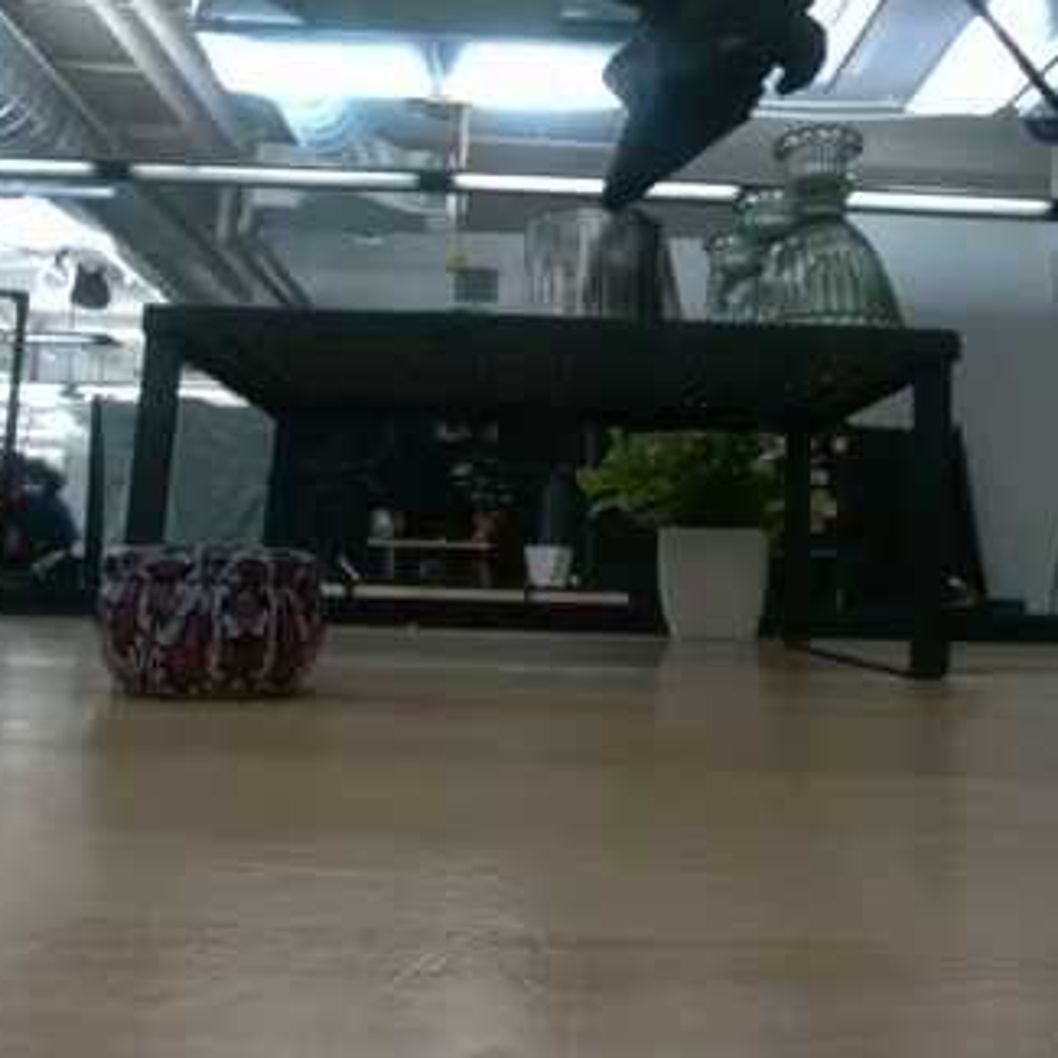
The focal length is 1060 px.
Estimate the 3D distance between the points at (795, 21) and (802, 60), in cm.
1.6
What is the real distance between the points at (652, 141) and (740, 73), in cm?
5.2
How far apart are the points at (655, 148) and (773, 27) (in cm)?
9.0
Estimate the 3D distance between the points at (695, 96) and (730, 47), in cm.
4.1
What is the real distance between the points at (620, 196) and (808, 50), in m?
0.117
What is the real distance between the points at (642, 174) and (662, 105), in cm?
3.4
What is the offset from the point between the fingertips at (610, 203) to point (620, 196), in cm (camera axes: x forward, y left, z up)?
-1.0, -0.4, 0.1
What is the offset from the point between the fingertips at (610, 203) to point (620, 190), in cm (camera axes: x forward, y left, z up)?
-1.1, -0.4, 0.4
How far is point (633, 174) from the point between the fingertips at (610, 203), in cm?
2.1
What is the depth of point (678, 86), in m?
0.521
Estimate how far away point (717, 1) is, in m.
0.449
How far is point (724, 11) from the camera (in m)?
0.450
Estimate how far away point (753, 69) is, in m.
0.511
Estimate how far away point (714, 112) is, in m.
0.525
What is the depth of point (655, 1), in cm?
54.2
